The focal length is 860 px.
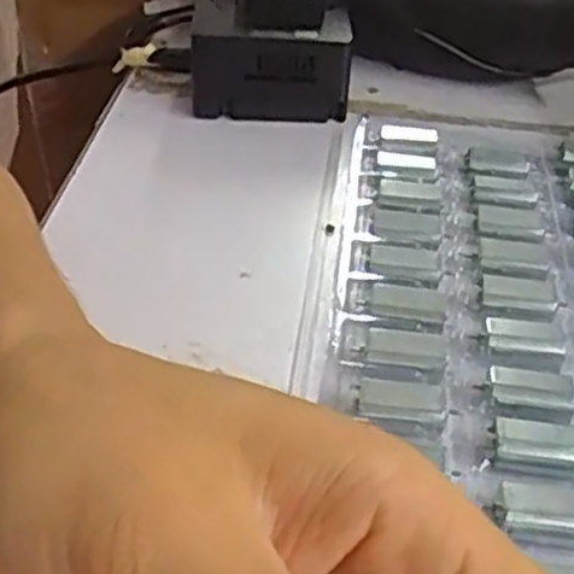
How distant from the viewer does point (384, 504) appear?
0.397 ft

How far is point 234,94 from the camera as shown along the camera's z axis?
1.365 ft

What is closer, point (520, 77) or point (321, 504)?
point (321, 504)

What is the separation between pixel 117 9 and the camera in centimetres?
54.0

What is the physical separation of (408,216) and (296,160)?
0.277 ft

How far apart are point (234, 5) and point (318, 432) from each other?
0.335 m

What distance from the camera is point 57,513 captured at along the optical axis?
0.394ft

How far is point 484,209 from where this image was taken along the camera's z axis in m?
0.353

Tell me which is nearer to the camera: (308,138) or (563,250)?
(563,250)

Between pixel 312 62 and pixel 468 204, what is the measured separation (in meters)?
0.110

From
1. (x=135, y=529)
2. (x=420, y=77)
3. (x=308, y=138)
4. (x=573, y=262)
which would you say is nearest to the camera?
(x=135, y=529)

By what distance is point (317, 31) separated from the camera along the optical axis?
0.402 meters

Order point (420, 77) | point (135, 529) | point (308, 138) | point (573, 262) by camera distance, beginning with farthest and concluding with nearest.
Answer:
point (420, 77), point (308, 138), point (573, 262), point (135, 529)

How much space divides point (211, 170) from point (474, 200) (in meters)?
0.129

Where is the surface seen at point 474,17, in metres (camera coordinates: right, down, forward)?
(0.097, -0.140, 0.432)

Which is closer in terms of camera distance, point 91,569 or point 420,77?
point 91,569

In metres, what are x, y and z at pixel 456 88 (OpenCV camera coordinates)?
(0.094, -0.110, 0.467)

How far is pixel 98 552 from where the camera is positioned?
0.115 meters

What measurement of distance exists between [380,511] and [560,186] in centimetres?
28.4

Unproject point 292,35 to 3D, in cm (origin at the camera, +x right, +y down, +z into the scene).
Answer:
(0.2, -11.9, 40.1)

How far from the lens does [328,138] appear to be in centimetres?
42.1

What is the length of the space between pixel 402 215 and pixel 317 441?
22.9 cm

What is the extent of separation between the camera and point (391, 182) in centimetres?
36.5
